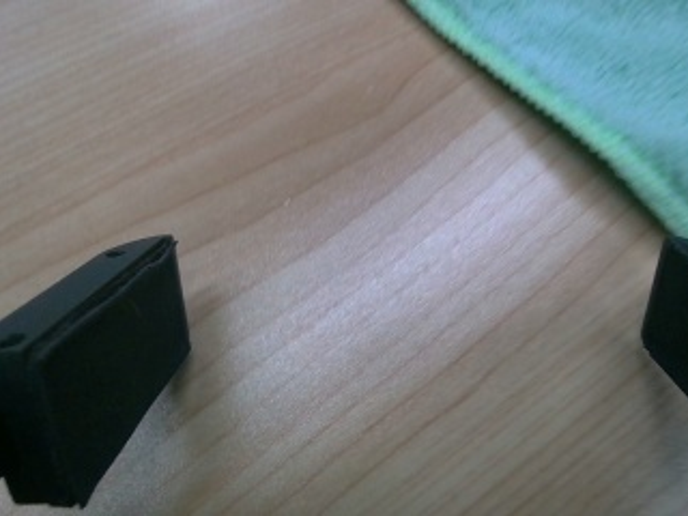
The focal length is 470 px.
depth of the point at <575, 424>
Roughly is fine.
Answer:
approximately 0.09 m
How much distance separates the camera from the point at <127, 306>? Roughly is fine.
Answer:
approximately 0.07 m
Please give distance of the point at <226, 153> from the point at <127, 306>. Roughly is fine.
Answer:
approximately 0.06 m
